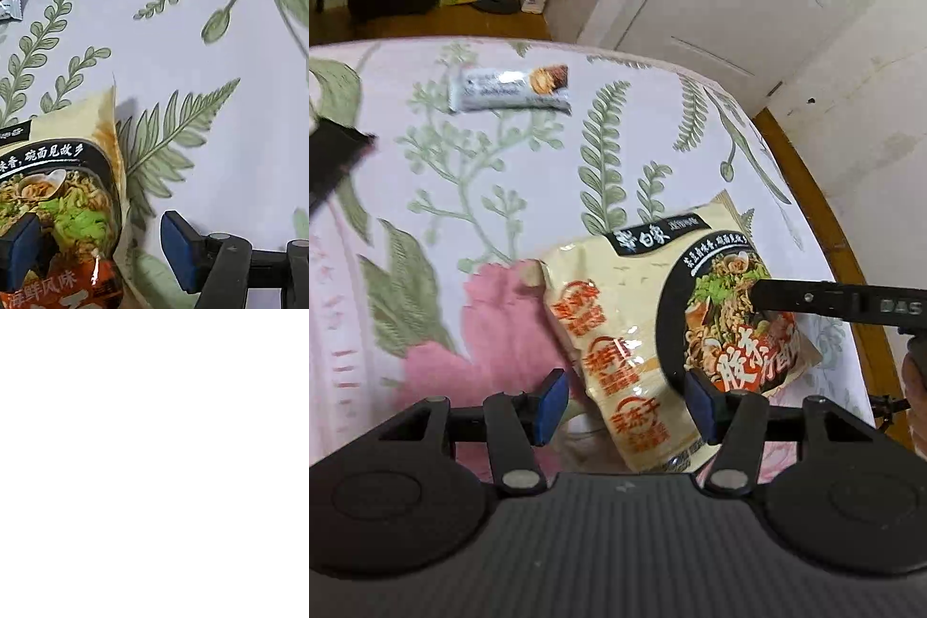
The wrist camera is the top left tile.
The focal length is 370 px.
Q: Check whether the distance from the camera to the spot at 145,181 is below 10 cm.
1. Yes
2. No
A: 2
